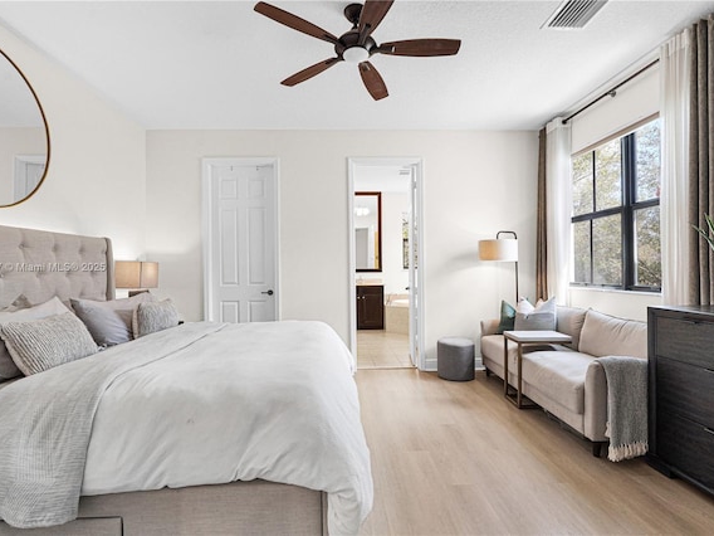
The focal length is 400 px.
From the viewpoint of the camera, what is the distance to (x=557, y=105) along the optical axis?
386 centimetres

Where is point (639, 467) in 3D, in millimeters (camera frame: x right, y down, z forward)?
(1606, 1136, 2309)

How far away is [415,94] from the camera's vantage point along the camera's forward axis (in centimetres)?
355

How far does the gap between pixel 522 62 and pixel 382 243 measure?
4.72m

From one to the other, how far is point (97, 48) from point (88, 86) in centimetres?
70

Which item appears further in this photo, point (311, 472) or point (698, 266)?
point (698, 266)

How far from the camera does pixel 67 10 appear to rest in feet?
7.57

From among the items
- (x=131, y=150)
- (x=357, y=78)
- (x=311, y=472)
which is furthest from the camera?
(x=131, y=150)

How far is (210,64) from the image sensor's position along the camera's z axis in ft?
9.66

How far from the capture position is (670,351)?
220 centimetres

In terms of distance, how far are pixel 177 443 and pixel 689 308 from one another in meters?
2.56

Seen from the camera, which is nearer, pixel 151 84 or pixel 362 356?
pixel 151 84

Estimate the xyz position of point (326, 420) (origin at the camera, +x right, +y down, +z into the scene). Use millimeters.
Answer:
(-109, 532, 1382)

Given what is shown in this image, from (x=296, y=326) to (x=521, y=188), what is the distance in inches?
127

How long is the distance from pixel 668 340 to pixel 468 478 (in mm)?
1329

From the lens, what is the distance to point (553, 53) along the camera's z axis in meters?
2.89

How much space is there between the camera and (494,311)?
4570mm

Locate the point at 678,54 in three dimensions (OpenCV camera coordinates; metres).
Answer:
(2.10, -1.39, 2.66)

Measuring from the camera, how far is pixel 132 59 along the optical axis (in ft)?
9.36

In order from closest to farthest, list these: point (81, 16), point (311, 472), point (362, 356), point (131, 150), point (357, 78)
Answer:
point (311, 472) → point (81, 16) → point (357, 78) → point (131, 150) → point (362, 356)

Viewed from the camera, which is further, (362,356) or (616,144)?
(362,356)

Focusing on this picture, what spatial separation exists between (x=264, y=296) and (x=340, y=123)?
2070 mm

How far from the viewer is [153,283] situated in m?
3.63
